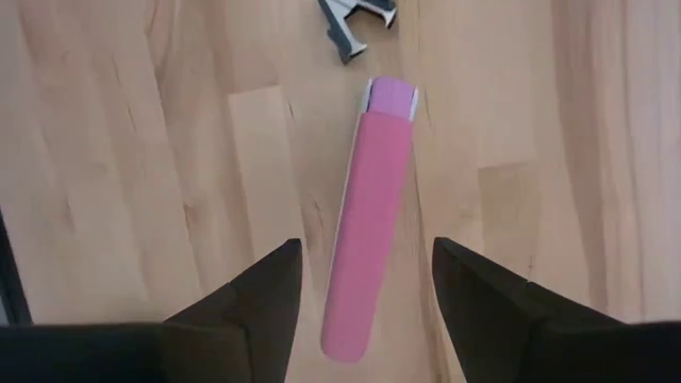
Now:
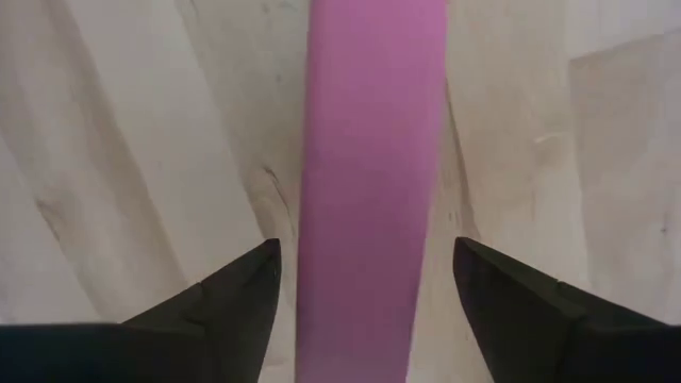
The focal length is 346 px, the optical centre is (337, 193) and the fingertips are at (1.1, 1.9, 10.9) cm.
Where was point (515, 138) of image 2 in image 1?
[449, 205]
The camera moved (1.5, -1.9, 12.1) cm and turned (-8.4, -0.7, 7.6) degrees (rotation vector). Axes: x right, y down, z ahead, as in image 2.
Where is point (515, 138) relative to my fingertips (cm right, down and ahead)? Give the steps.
Match in image 1: (449, 205)
Lens distortion: small
Corrected for the turn = (449, 205) rotated by (8.4, 0.7, -7.6) degrees = (452, 139)
Parallax in x = 452 - 515 = -63 px
Pixels from centre = 452 - 337 = 115 px
Depth = (focal length * move right - pixels from centre * move ahead) / parallax = (346 * 1.5 - 115 * 12.1) / (-63) = (519 - 1391.5) / (-63) = -872.5 / (-63) = 13.8 cm
Right of the camera = (x - centre x) * depth / focal length = (515 - 337) * 13.8 / 346 = 7.1 cm
Down from the camera = (y - centre y) * depth / focal length = (138 - 193) * 13.8 / 346 = -2.2 cm
Offset = (right, down, depth) - fingertips = (7.1, -2.2, 13.8) - (1.1, 1.9, 10.9) = (6.0, -4.1, 2.9) cm
Would closing now pinch that exact spot? no
